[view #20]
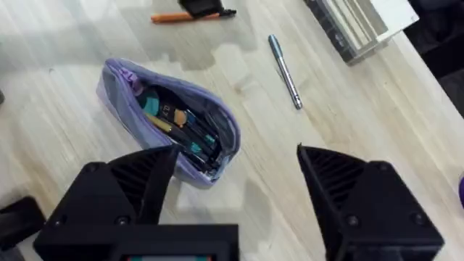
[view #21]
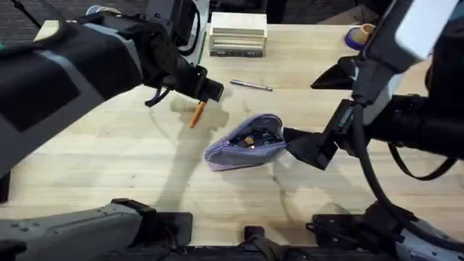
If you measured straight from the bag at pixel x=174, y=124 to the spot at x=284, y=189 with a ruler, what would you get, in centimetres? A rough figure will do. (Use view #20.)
21 cm
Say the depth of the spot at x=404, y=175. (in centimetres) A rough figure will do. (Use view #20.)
50 cm
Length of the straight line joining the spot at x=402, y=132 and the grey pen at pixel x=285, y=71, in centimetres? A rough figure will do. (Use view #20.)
26 cm
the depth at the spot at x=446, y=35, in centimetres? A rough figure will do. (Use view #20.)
182 cm
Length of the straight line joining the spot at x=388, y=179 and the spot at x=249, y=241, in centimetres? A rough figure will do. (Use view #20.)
31 cm
